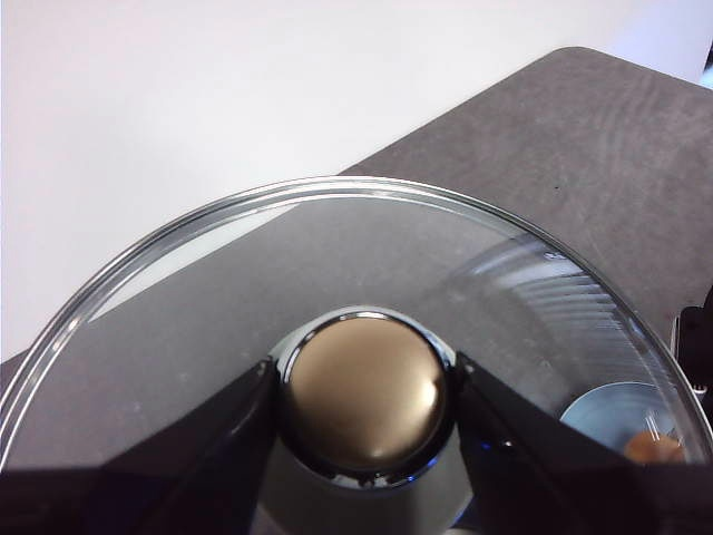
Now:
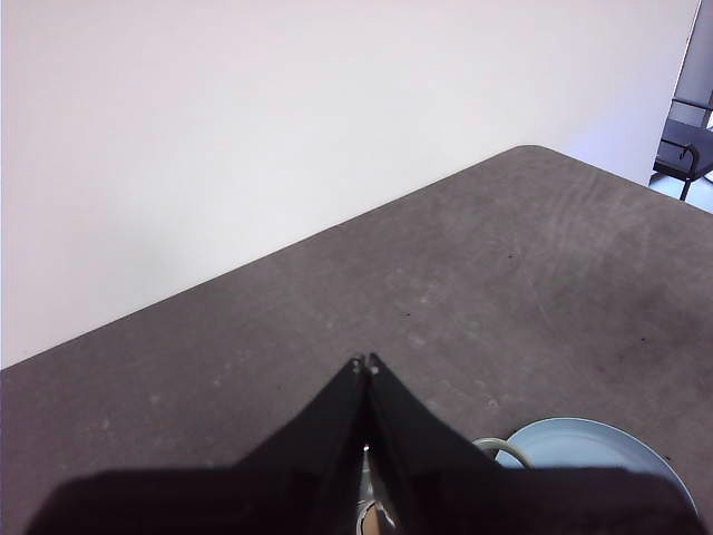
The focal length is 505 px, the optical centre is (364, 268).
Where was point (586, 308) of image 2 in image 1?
[647, 244]
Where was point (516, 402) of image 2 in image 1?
[571, 362]
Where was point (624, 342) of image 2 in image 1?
[693, 283]
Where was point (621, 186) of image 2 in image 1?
[681, 91]
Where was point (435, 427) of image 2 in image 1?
on the gripper
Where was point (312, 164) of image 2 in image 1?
[324, 100]
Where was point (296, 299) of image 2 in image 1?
[321, 255]
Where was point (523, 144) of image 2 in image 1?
[562, 46]
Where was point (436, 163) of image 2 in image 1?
[464, 81]
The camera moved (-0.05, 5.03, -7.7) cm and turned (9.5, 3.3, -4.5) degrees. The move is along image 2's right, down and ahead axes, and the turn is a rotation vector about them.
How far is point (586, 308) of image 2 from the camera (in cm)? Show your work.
Same point in image 1: (647, 244)
Lens distortion: small
Corrected for the turn = (647, 244) rotated by (-9.5, -3.3, 4.5) degrees = (610, 348)
Parallax in y = 348 - 308 = 40 px
Pixels from centre = 348 - 268 = 80 px
Depth = (focal length · move down - pixels from centre · move ahead) / parallax = (505 · 5.03 - 80 · (-7.7)) / 40 = (2540.15 - (-616)) / 40 = 3156.15 / 40 = 78.9 cm
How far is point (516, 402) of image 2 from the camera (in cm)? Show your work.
Same point in image 1: (571, 362)
Lens distortion: small
Corrected for the turn = (571, 362) rotated by (-9.5, -3.3, 4.5) degrees = (535, 465)
Parallax in y = 465 - 402 = 63 px
Pixels from centre = 465 - 268 = 197 px
Depth = (focal length · move down - pixels from centre · move ahead) / parallax = (505 · 5.03 - 197 · (-7.7)) / 63 = (2540.15 - (-1516.9)) / 63 = 4057.05 / 63 = 64.4 cm
